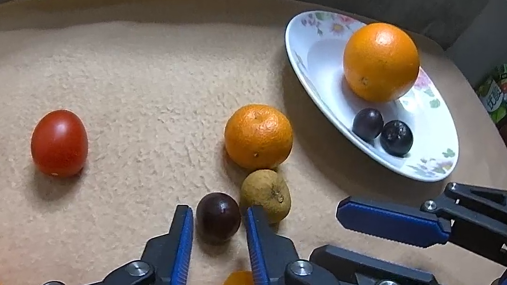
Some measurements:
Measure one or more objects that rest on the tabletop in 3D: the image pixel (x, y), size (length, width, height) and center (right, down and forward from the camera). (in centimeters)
1. red tomato: [59, 145]; [2.7, 2.6, 2.5]; [-9.1, 0.4, 11.7] cm
2. small orange fruit: [257, 136]; [3.2, 3.1, 2.8]; [0.0, 0.1, 15.4] cm

